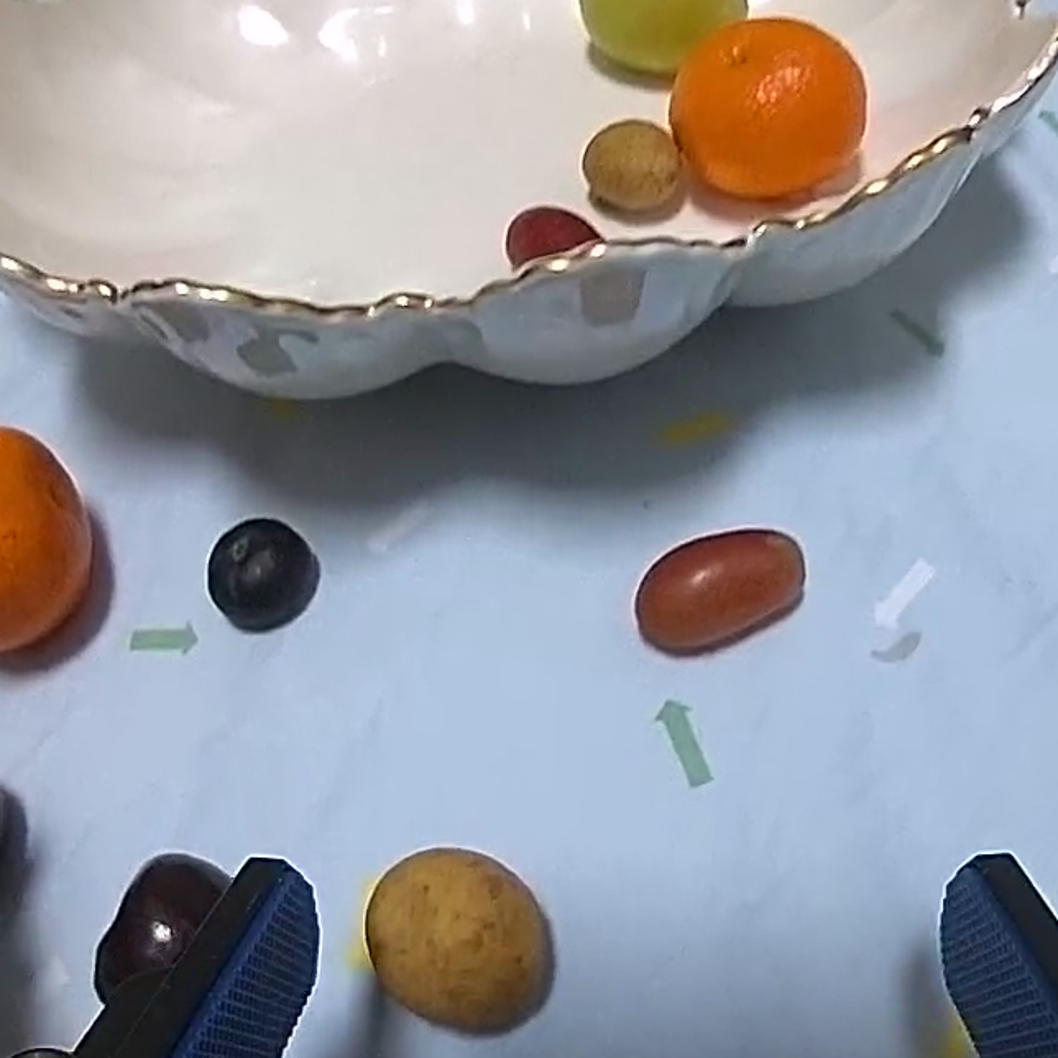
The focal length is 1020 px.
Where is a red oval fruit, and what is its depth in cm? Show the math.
Pixel: (722, 588)
Endpoints: (635, 623), (803, 556)
Size in the image = √((803 − 635)² + (623 − 556)²) = 181 px
True size ≈ 3.2 cm
Depth = focal length × true size ÷ size in the image = 1020 × 3.2 ÷ 181 = 18.0 cm
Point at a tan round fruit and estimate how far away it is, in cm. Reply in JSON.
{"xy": [459, 938], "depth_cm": 13.4}
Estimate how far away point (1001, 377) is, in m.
0.21
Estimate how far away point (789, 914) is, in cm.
15.4
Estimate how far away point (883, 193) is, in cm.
15.1
